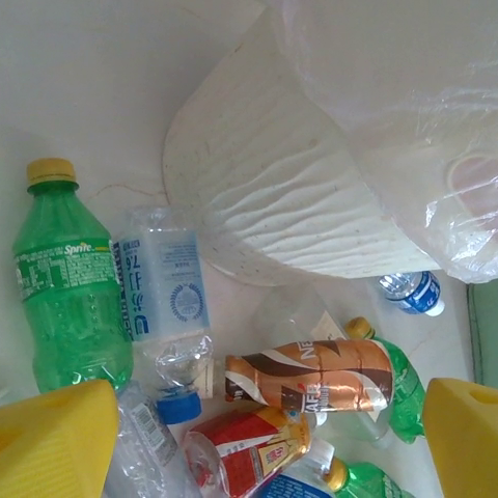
Euclidean distance to the Sprite bottle near column 72, row 292 from fingertips: 196 millimetres.
jaw tips to the brown-labelled bottle near column 319, row 376 forward along the approach axis: 178 millimetres.
L/R offset from the jaws to the brown-labelled bottle near column 319, row 376: Right by 41 millimetres.
